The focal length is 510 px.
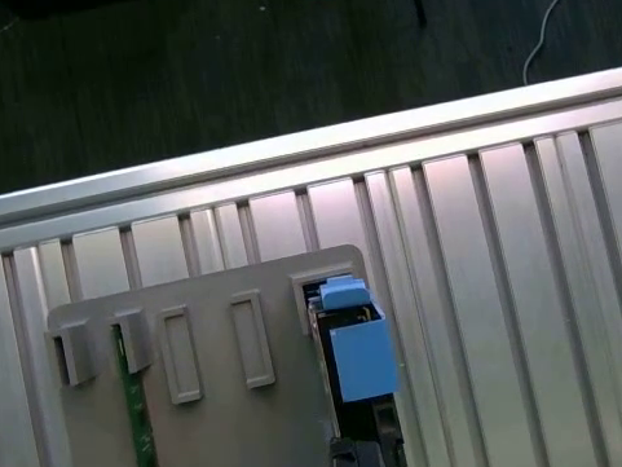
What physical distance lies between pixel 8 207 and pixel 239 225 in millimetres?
152

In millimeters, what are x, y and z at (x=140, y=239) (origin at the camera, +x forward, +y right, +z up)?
(338, -112, -4)

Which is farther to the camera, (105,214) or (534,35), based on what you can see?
(534,35)

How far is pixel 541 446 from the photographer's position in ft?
1.084

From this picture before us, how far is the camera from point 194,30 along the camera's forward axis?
1.188 meters

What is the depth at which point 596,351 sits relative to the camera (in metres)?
0.333

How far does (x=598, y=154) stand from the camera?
13.53 inches

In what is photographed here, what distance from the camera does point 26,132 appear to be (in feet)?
3.834

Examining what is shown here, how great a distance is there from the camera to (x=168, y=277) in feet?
1.100

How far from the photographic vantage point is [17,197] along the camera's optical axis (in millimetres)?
338

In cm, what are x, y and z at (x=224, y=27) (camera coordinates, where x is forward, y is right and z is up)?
(118.9, -19.9, 47.4)

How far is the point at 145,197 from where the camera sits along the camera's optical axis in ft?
1.133

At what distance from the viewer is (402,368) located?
1.089 ft

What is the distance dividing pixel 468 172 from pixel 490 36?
1.008 metres

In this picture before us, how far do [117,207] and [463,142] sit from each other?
23.5 centimetres

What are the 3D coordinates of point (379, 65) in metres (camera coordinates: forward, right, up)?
(1.186, 0.159, 0.389)

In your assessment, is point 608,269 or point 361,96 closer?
point 608,269

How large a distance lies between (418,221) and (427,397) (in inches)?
4.56

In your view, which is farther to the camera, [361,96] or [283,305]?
[361,96]

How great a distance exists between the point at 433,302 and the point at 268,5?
1048 mm

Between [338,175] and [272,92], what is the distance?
34.88 inches
